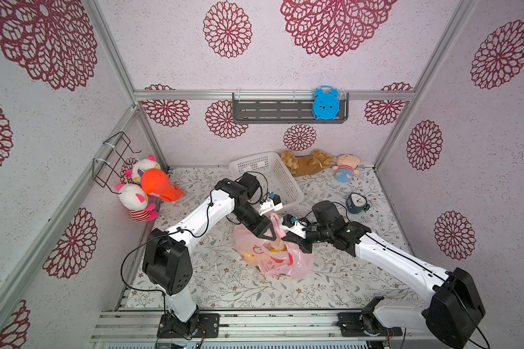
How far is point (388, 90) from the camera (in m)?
0.954
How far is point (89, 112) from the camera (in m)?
0.733
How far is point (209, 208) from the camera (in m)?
0.540
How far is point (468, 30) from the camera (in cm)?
72.9
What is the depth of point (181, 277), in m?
0.481
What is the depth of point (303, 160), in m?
1.110
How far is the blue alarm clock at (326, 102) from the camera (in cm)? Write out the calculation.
Real size ~ 10.9 cm
Opposite edges: (312, 102), (339, 102)
Size in pixels = 339 - 312 = 27 px
Focal length ~ 220 px
Depth = focal length * real size / size in pixels = 220 * 10.9 / 27 = 88.8 cm
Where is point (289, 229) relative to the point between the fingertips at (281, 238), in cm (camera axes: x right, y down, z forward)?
1.4, -4.9, -9.7
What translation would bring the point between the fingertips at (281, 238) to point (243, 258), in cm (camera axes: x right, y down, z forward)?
-14.2, 10.6, 12.3
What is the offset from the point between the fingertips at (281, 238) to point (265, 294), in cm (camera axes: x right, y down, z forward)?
-5.7, 21.4, 4.5
